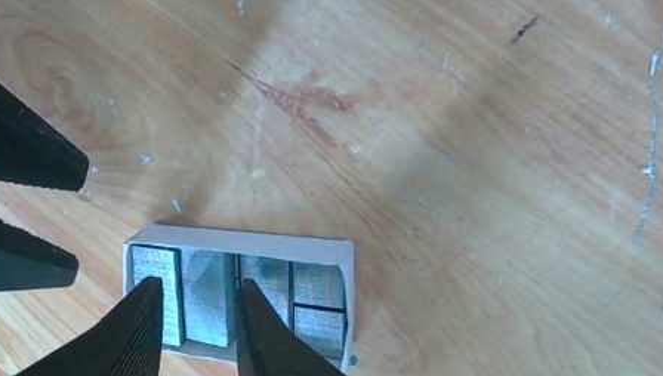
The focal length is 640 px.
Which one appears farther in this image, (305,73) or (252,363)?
(305,73)

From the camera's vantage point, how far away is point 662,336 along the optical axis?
14.7 cm

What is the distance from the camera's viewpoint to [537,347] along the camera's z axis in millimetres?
153

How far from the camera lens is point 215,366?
0.567 feet

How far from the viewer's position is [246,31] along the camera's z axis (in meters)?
0.145

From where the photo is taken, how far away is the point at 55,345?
185 mm

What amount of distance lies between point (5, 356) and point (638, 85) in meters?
0.188

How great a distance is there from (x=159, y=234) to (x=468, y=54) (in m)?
0.083

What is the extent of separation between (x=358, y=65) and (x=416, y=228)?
0.039 m

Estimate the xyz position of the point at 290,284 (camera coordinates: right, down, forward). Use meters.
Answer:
(-0.010, 0.023, 0.151)

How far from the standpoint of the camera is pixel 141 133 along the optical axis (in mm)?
158

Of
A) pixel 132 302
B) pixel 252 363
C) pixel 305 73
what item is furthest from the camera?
pixel 305 73

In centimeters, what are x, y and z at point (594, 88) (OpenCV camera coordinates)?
(5.0, -1.9, 13.5)

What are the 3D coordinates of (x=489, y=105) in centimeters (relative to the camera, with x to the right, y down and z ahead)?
(3.2, -1.7, 14.0)

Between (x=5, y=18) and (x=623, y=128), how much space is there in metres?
0.147

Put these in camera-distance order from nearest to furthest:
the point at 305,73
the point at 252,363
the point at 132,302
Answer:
the point at 252,363 → the point at 132,302 → the point at 305,73

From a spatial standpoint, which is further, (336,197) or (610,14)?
(336,197)

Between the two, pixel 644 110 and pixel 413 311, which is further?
pixel 413 311

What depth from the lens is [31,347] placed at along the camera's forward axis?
0.614 feet

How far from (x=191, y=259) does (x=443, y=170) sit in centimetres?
6.1

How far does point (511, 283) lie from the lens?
5.90 inches

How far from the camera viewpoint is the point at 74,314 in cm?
17.9
